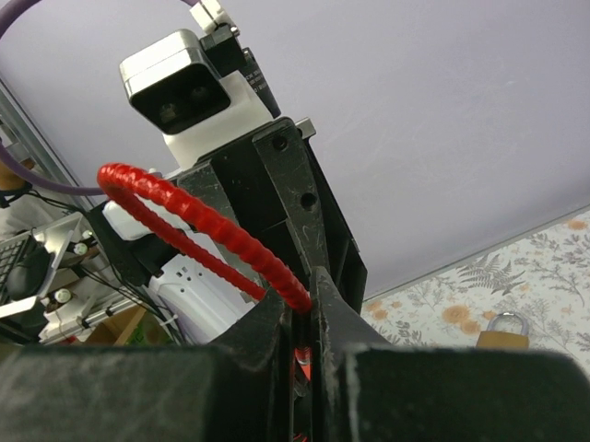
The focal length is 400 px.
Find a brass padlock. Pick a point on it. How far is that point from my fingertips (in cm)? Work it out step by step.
Where the fingertips would meet: pixel (303, 274), depth ≈ 14.9 cm
Brass padlock: pixel (489, 338), depth ≈ 59.2 cm
Forward = object depth - fingertip depth = 59.2 - 14.9 = 44.3 cm
Right of the fingertips ≈ 27.6 cm
Down from the fingertips ≈ 15.0 cm
Total distance = √(forward² + right² + down²) = √(44.3² + 27.6² + 15.0²) = 54.3 cm
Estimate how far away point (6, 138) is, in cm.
68.2
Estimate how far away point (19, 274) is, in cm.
65.4
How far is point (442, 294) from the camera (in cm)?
73.9
